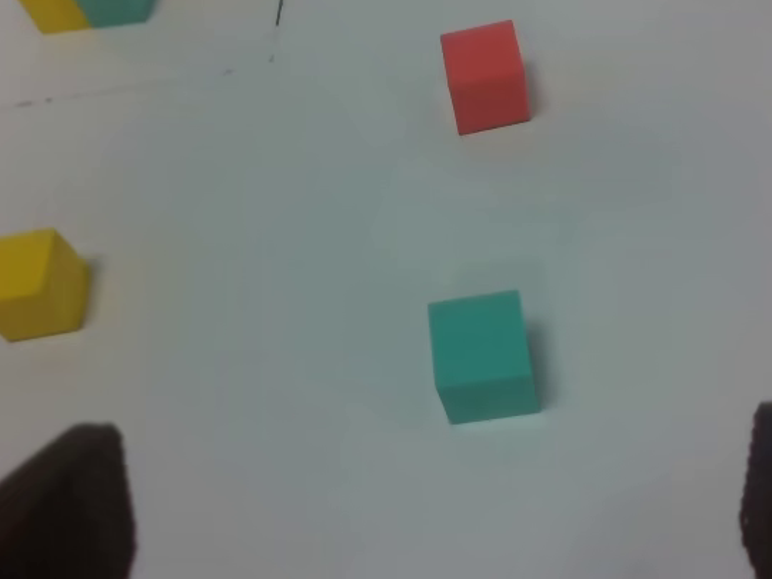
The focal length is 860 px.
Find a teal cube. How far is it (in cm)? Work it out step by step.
Location: (483, 356)
Edge pixels: (472, 296), (491, 419)
Size in the image = √((491 − 472)² + (419 − 296)²) = 124 px
Actual size ≈ 5.2 cm
Depth = focal length × actual size ÷ size in the image = 860 × 5.2 ÷ 124 = 36.1 cm
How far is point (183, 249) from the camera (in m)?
0.459
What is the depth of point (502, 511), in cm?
34.2
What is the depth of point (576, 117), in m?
0.466
